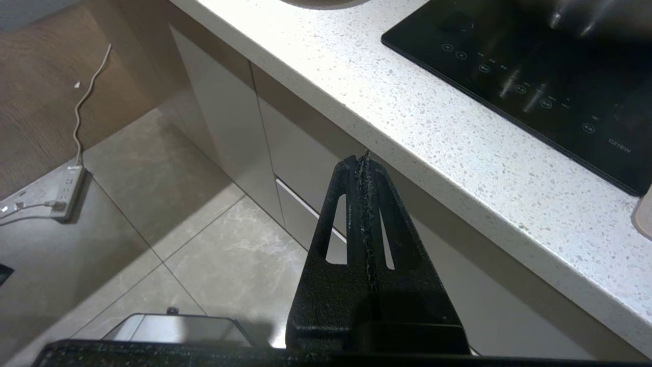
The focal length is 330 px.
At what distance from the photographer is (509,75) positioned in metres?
0.37

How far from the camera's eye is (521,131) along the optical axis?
0.34 m

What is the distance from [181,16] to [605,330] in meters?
0.68

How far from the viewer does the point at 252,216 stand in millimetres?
1178

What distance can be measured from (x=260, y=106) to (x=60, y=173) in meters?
1.14

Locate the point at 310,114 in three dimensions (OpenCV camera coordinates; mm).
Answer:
(-23, -92, 447)

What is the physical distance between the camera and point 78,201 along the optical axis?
1.18 meters

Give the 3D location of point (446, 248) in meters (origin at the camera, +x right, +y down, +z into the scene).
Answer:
(0.152, 0.083, 0.416)

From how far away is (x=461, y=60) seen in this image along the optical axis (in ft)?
1.23

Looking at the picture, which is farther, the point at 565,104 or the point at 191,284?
the point at 191,284

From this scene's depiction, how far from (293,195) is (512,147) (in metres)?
0.50

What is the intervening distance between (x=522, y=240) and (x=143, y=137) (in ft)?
4.62

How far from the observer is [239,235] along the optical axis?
114.2 centimetres

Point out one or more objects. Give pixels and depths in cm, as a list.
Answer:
- hob [535,67]: 37.4 cm

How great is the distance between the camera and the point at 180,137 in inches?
52.53

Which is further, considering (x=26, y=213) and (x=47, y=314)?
(x=26, y=213)

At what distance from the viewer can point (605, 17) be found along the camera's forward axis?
0.36m
